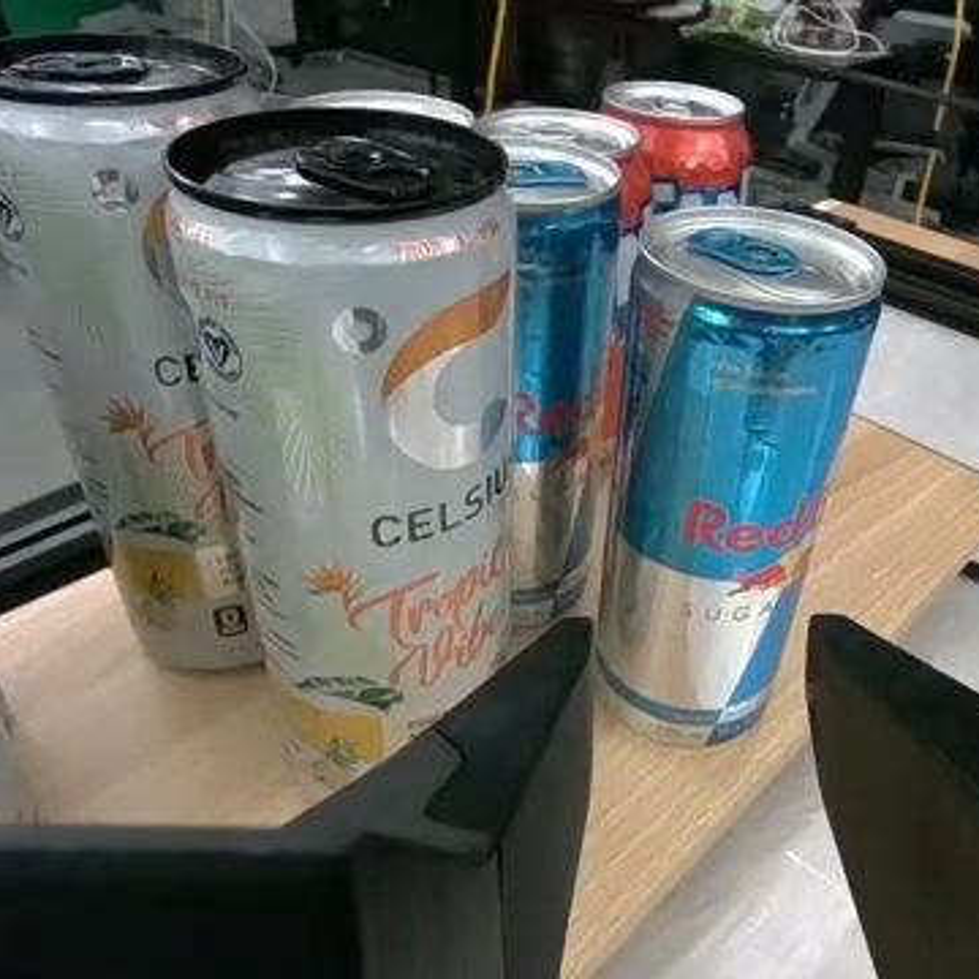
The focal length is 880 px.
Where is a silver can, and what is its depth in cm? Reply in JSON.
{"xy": [344, 218], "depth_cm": 12.3}
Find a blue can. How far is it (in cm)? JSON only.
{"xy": [561, 175], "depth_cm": 20.3}
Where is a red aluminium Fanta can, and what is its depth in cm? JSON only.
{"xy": [689, 118], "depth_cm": 30.2}
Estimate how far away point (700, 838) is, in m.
0.211
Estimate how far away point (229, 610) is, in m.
0.219
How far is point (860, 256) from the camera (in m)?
0.181
